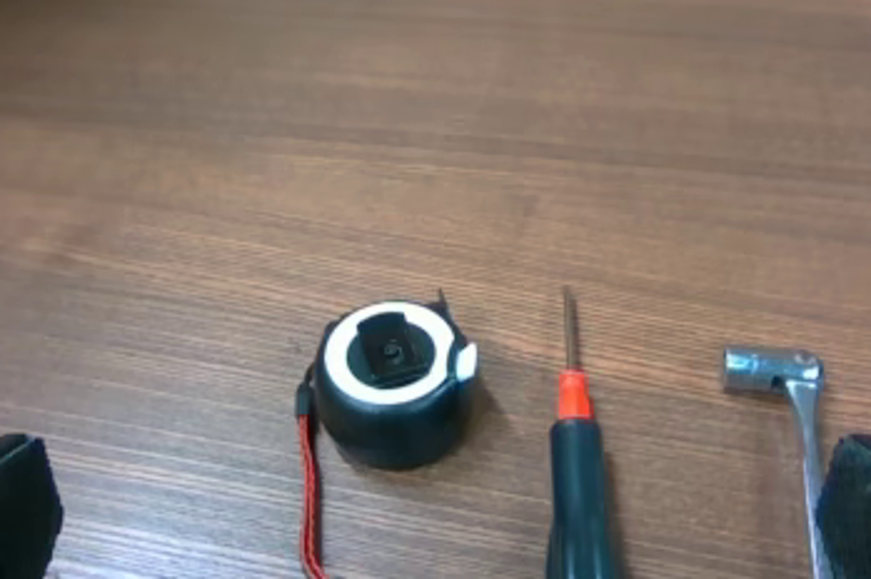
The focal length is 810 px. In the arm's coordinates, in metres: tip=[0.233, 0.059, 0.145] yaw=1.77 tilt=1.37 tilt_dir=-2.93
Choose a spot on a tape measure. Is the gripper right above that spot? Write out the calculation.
Tape measure: at (393, 388)
Going straight down, the gripper lands: below the image
Gap right in the image ≈ -0.022 m
Gap up in the image ≈ 0.114 m
Image right, in the arm's axes = (cos(yaw), sin(yaw)) = (cos(1.77), sin(1.77)) = (-0.198, 0.980)
Image up, in the arm's axes = (-sin(yaw), cos(yaw)) = (-0.980, -0.198)
Move = gap right * image right + gap up * image up = -0.022 * (-0.198, 0.980) + 0.114 * (-0.980, -0.198) = (-0.107, -0.044) m
New position = tip + move = (0.233, 0.059) + (-0.107, -0.044) = (0.126, 0.015) m
Length of the move = sqrt((-0.107)^2 + (-0.044)^2) = 0.116 m
Lined up (within 0.02 m)? 0.116 >= 0.02, so no
